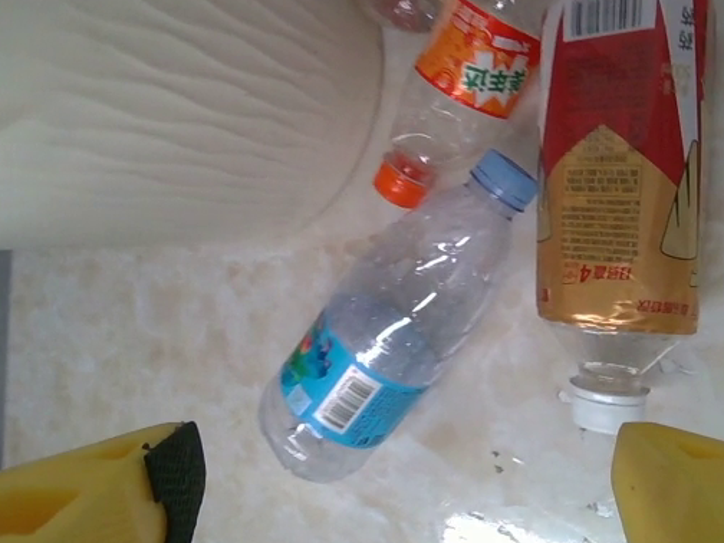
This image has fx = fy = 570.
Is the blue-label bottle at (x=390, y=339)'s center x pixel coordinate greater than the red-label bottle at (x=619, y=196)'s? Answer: No
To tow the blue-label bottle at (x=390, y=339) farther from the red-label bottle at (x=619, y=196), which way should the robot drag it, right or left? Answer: Left
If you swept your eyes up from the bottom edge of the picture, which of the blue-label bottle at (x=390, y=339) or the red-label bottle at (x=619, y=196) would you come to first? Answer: The blue-label bottle
